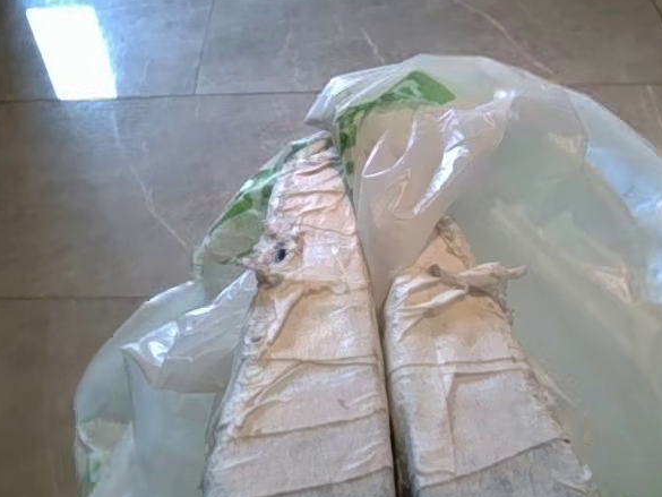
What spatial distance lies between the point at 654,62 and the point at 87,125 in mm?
945

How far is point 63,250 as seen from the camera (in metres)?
1.00

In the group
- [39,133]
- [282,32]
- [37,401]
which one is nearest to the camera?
[37,401]

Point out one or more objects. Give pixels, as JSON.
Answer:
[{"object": "trash bag", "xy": [646, 268]}]

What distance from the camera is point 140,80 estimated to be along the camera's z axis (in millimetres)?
1241

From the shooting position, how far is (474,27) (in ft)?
4.30

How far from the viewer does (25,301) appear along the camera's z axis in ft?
3.12

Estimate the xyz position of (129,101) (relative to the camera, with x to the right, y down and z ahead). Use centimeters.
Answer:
(-34.0, -24.6, 120.6)

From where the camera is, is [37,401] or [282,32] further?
[282,32]

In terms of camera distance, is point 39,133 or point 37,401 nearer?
point 37,401

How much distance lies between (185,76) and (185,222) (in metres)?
0.34

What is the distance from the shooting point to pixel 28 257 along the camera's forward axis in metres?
1.00

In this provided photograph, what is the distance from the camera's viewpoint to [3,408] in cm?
85.3

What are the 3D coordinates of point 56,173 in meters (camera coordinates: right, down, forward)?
(-0.423, -0.114, 1.101)

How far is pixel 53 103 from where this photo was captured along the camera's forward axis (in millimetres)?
1207

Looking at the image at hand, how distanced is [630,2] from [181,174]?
2.903 ft

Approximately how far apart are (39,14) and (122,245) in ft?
2.15

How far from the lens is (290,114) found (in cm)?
116.8
